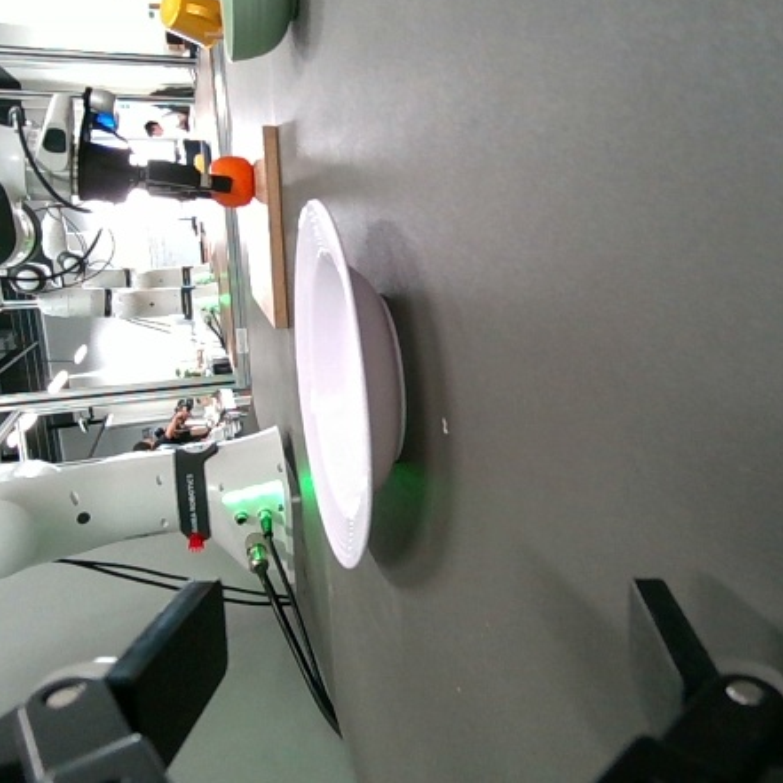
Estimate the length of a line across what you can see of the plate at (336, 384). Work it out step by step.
Physical span ≈ 15.9 cm
Opposite edges: (339, 240), (363, 551)
Span in the image = sqrt((363 - 339)^2 + (551 - 240)^2) = 312 px
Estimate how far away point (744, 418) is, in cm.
14.3
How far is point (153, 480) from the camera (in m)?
0.86
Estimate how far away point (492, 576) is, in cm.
28.2
